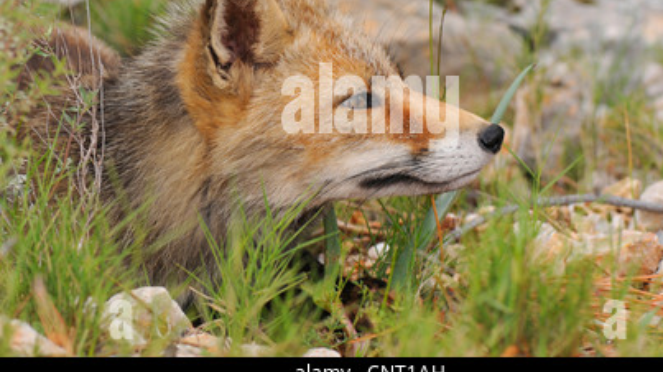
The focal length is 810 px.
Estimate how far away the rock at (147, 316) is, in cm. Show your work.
Endpoints: (102, 324), (191, 324)
True span ≈ 29.8 cm
Apparent span = 191 − 102 = 89 px
Distance from the camera = focal length × true span ÷ apparent span = 810 × 29.8 ÷ 89 = 271.2 cm
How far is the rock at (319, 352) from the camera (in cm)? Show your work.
Endpoints: (303, 354), (341, 355)
True span ≈ 12.7 cm
Apparent span = √((341 − 303)² + (355 − 354)²) = 38 px
Distance from the camera = focal length × true span ÷ apparent span = 810 × 12.7 ÷ 38 = 270.7 cm
